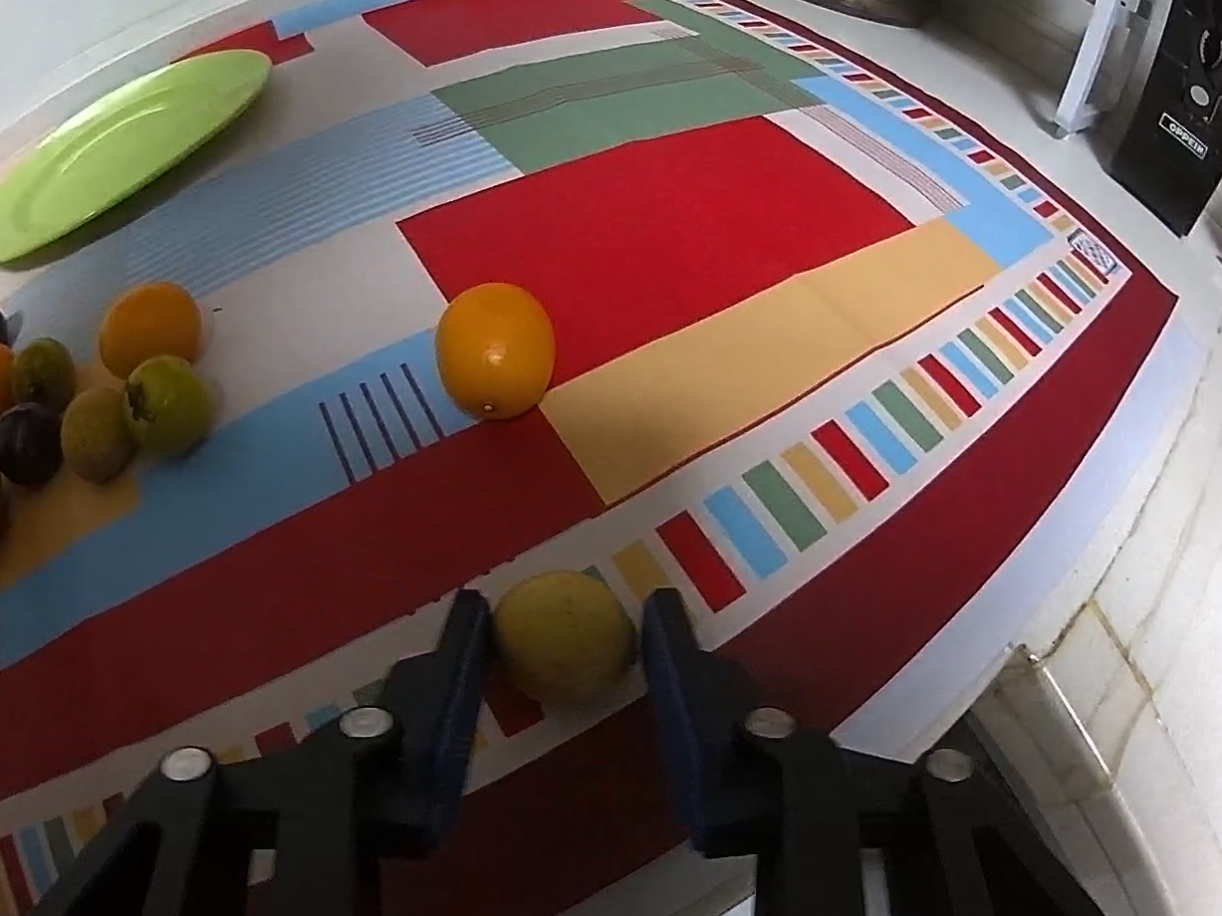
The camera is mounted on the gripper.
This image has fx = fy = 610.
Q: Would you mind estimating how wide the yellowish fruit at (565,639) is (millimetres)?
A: ~25 millimetres
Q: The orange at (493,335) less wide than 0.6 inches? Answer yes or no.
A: no
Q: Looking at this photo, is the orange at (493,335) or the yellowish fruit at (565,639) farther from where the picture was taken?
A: the orange
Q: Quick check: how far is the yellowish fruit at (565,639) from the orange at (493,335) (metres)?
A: ~0.074 metres
